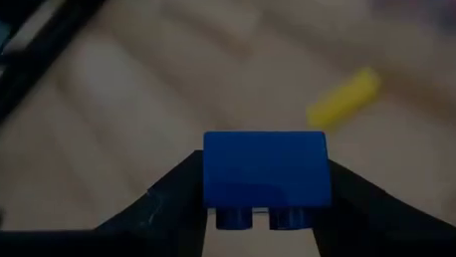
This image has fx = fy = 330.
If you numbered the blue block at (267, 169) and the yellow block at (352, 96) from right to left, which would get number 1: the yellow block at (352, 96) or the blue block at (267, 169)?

the yellow block

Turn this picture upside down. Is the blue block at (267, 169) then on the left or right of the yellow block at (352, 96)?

right

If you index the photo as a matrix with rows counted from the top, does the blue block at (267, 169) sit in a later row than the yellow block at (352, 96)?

yes

